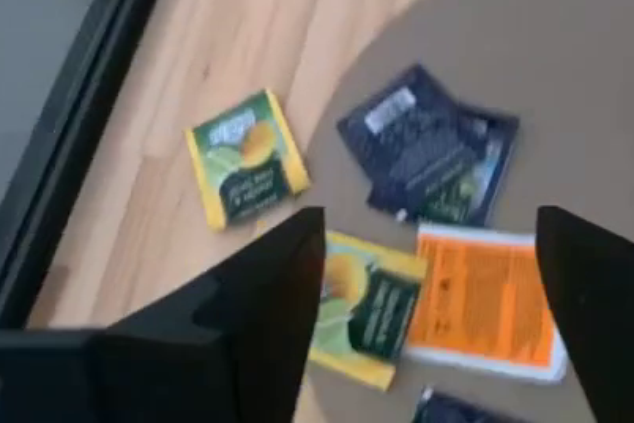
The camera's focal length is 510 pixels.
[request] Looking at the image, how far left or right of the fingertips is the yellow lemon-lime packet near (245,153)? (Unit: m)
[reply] 0.098 metres left
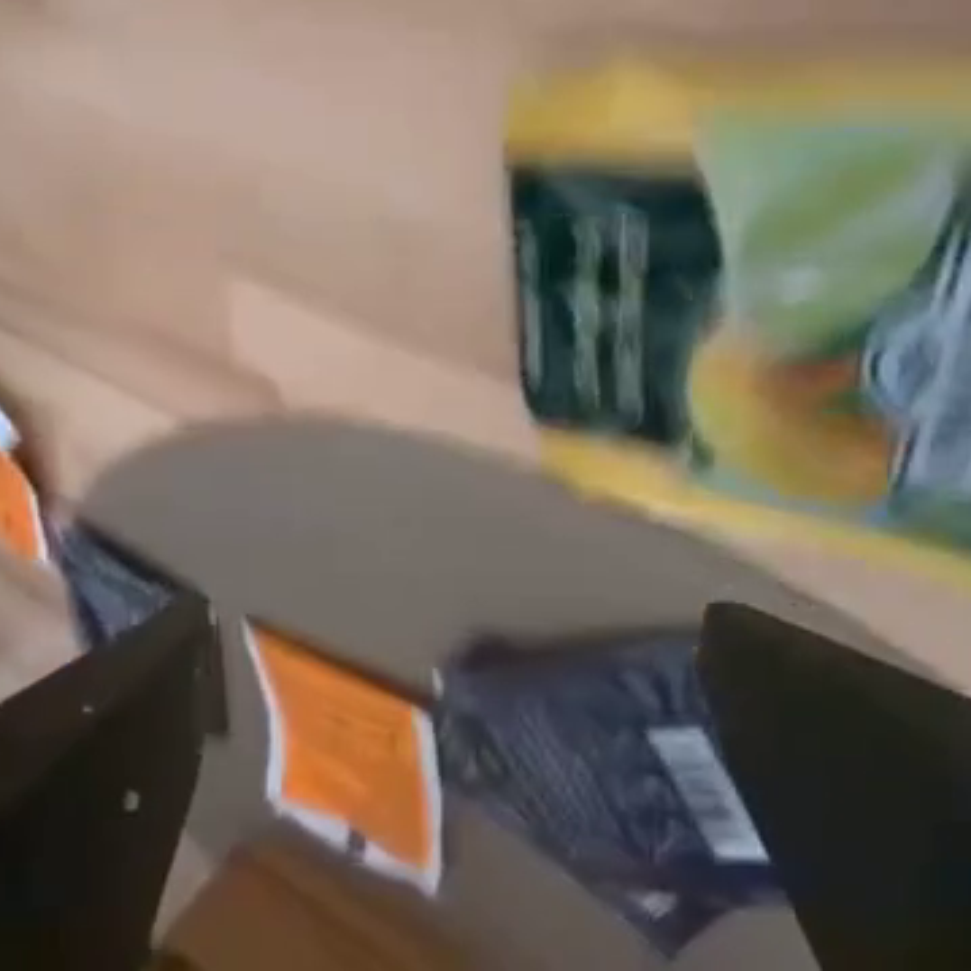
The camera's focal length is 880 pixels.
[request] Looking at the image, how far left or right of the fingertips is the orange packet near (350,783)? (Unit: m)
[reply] 0.020 metres left
